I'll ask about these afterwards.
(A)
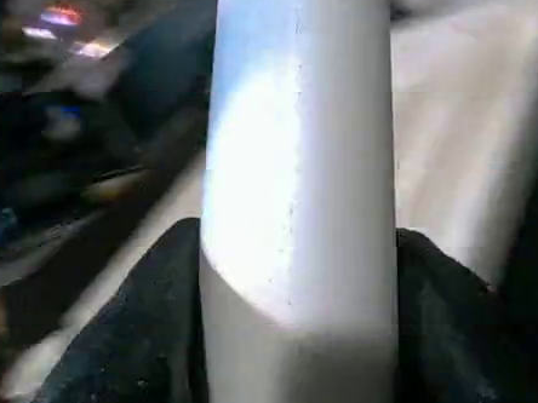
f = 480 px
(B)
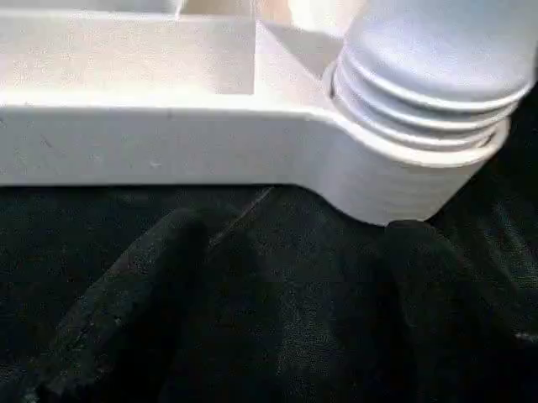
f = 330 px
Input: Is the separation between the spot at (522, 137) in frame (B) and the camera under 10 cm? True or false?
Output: False.
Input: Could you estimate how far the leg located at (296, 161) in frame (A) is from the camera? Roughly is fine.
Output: Around 8 cm.
